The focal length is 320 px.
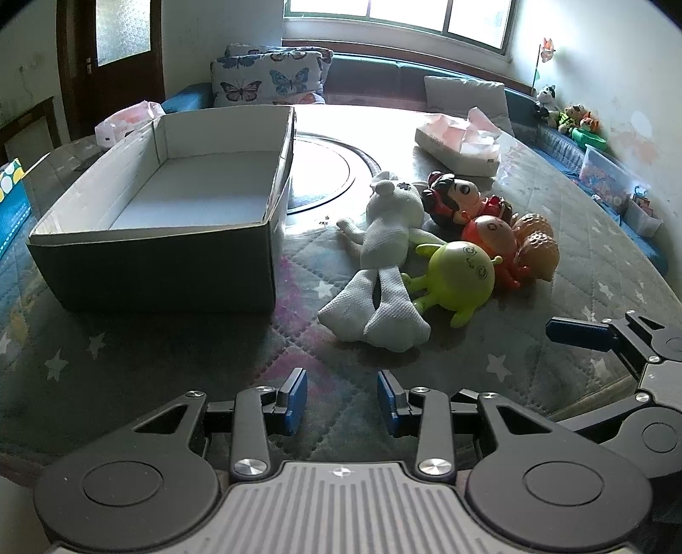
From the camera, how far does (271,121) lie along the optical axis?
34.8 cm

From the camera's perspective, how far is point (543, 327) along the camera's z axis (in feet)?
0.726

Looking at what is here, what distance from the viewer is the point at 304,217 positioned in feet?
0.946

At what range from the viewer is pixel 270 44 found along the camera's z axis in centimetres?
142.4

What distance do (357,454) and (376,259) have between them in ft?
0.416

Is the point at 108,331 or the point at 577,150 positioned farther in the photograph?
the point at 577,150

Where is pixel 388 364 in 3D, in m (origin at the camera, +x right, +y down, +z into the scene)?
(0.027, 0.040, 0.190)

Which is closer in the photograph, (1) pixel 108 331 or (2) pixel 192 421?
(2) pixel 192 421

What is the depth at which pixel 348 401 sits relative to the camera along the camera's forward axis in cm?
17.1

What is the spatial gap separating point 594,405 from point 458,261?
0.158 metres

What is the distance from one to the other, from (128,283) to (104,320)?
49 mm

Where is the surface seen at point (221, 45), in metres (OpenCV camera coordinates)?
(-0.745, -1.536, 1.350)

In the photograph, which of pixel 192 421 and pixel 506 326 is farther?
pixel 506 326

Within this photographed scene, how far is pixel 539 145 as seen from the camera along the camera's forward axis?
5.927 ft

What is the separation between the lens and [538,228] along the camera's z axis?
24.6cm

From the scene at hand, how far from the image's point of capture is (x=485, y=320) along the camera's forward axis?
8.70 inches

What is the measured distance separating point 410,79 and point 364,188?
183.7 centimetres

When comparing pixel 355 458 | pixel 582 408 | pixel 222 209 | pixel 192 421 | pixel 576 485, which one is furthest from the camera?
pixel 222 209

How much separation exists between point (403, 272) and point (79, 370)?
244mm

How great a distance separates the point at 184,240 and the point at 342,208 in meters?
0.186

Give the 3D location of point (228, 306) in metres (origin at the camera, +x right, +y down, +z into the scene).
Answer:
(-0.076, 0.005, 0.198)

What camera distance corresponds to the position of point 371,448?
0.503 ft

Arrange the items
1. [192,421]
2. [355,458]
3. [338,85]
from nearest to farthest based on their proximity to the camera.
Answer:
[192,421] → [355,458] → [338,85]
